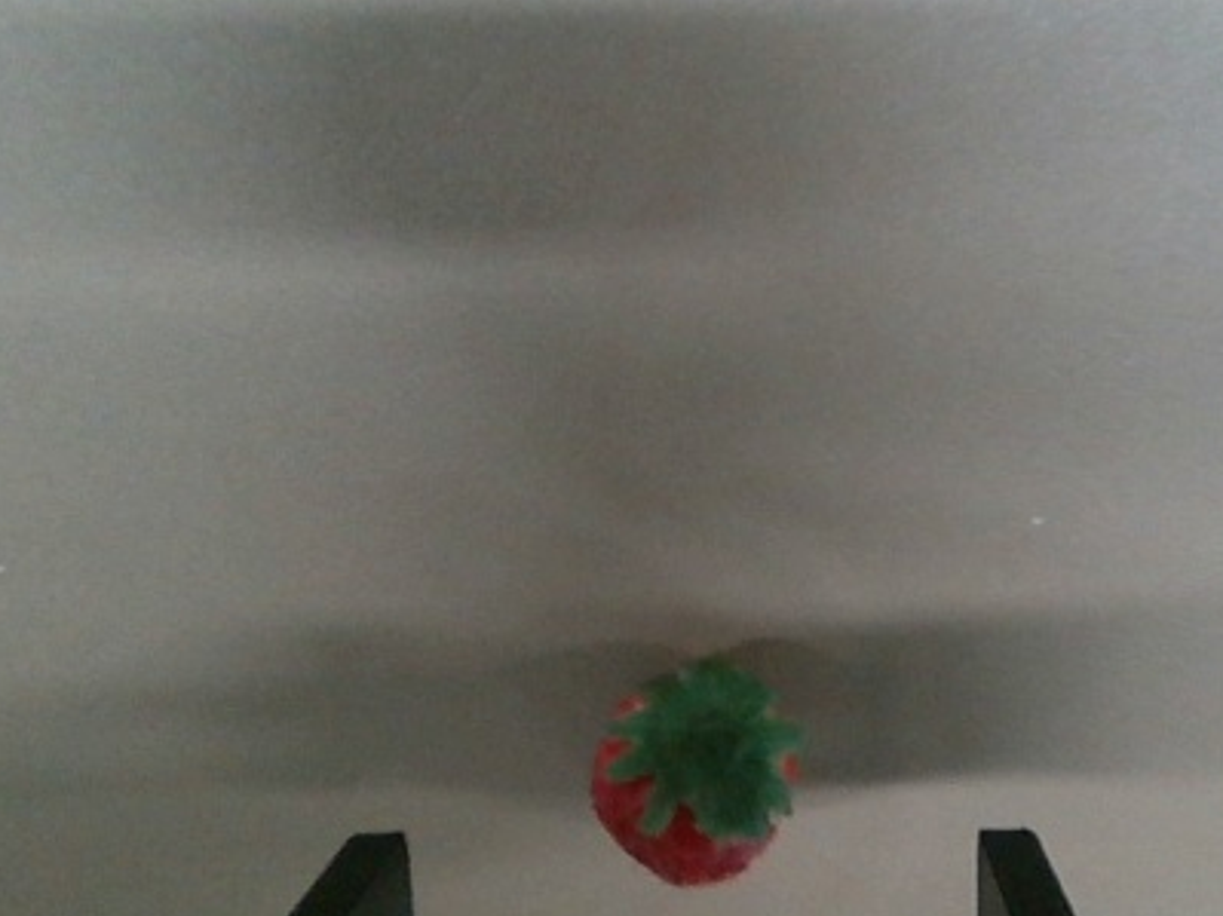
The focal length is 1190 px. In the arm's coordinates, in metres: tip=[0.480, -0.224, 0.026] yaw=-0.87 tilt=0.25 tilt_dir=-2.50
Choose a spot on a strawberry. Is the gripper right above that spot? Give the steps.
Strawberry: at (694, 770)
Where the gripper would land: (702, 786)
Error right in the image ≈ -0.002 m
Error up in the image ≈ 0.001 m
Image right, in the arm's axes = (cos(yaw), sin(yaw)) = (cos(-0.87), sin(-0.87)) = (0.645, -0.764)
Image up, in the arm's axes = (-sin(yaw), cos(yaw)) = (0.764, 0.645)
Move = error right × image right + error up × image up = -0.002 × (0.645, -0.764) + 0.001 × (0.764, 0.645) = (-0.001, 0.002) m
New position = tip + move = (0.480, -0.224) + (-0.001, 0.002) = (0.479, -0.222) m
Distance to move = √((-0.001)² + 0.002²) = 0.002 m
Lined up (within 0.02 m)? 0.002 < 0.02, so yes
